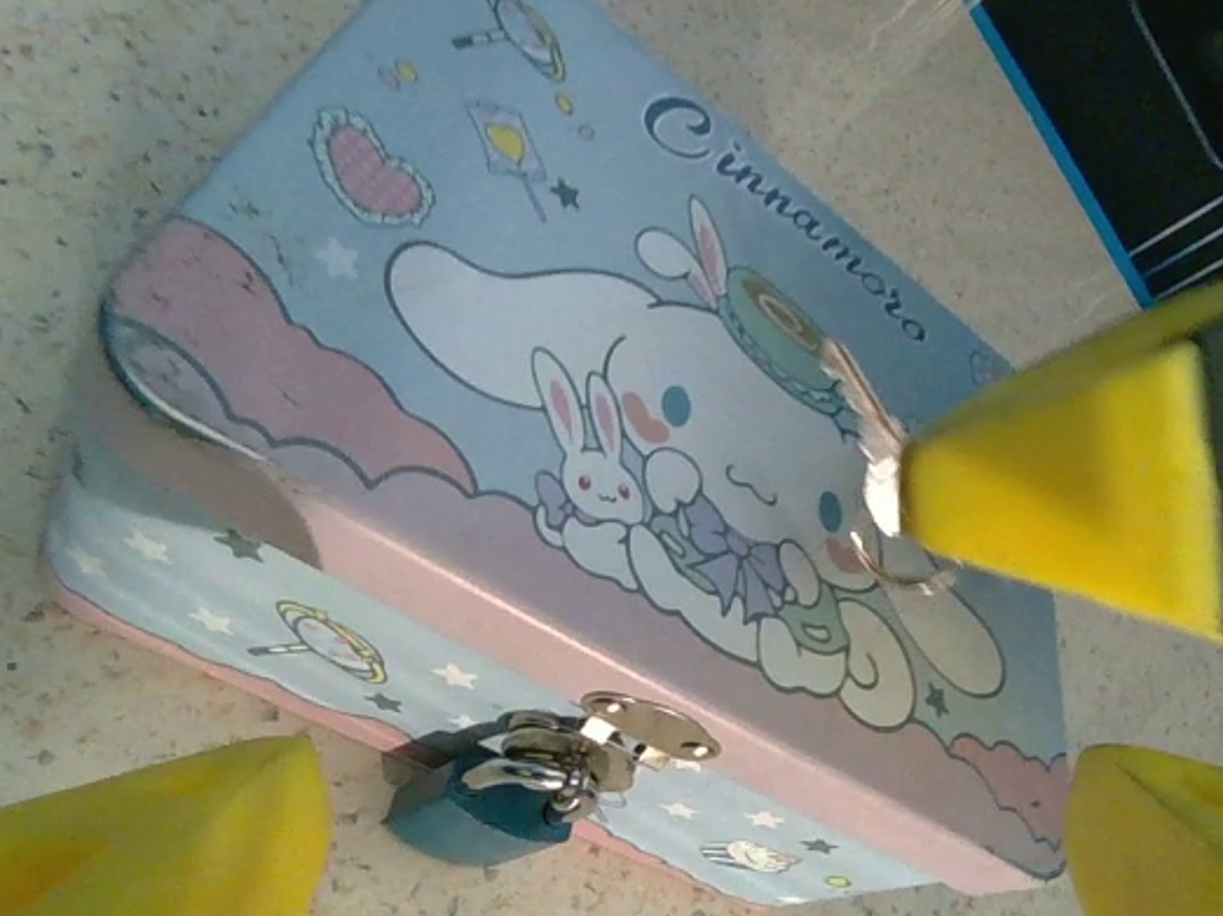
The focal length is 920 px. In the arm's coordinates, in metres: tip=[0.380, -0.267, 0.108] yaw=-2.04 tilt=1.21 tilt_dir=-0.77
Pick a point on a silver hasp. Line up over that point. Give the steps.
Silver hasp: at (636, 727)
Going straight down, the gripper lands at: (348, 910)
Error right in the picture ~ 0.015 m
Error up in the picture ~ 0.019 m
Picture right, in the arm's axes = (cos(yaw), sin(yaw)) = (cos(-2.04), sin(-2.04)) = (-0.452, -0.892)
Picture up, in the arm's axes = (-sin(yaw), cos(yaw)) = (0.892, -0.452)
Move = error right * picture right + error up * picture up = 0.015 * (-0.452, -0.892) + 0.019 * (0.892, -0.452) = (0.010, -0.022) m
Goal = tip + move = (0.380, -0.267) + (0.010, -0.022) = (0.390, -0.289) m
Length of the move = sqrt(0.010**2 + (-0.022)**2) = 0.024 m
Lined up to begin with (within 0.02 m)? 0.024 >= 0.02, so no
